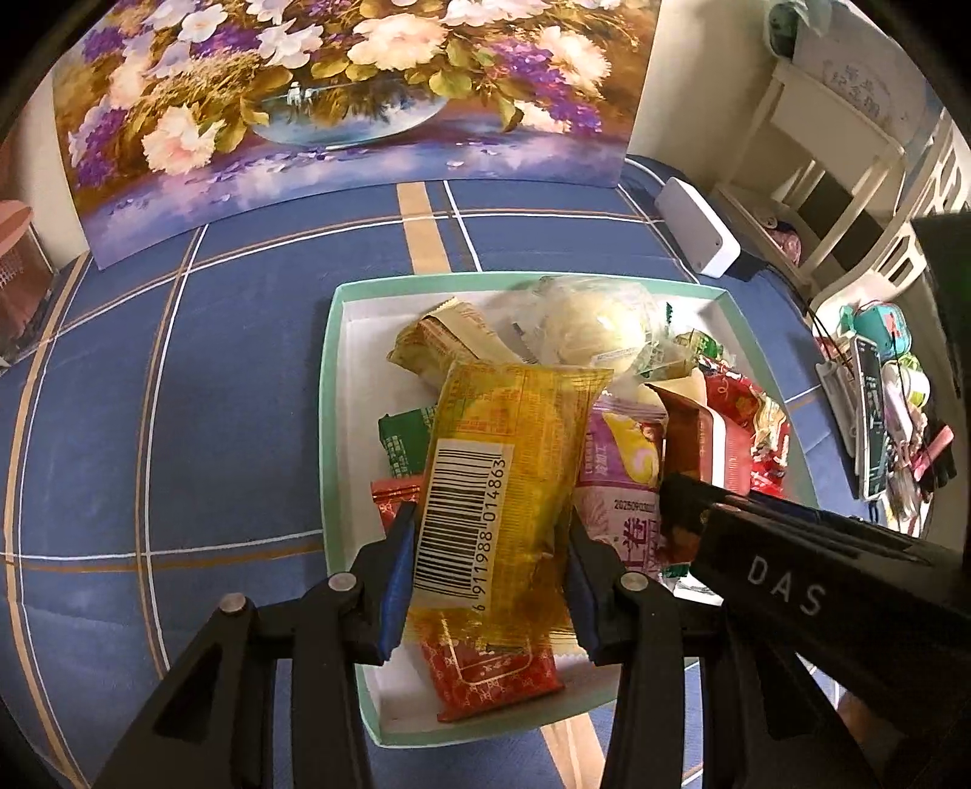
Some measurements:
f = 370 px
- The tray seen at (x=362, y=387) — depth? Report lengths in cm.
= 19.7
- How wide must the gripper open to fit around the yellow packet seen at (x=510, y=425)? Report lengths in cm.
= 4.3
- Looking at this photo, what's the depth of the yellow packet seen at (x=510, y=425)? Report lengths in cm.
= 10.9
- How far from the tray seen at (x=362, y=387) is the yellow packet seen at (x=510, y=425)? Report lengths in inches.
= 4.6
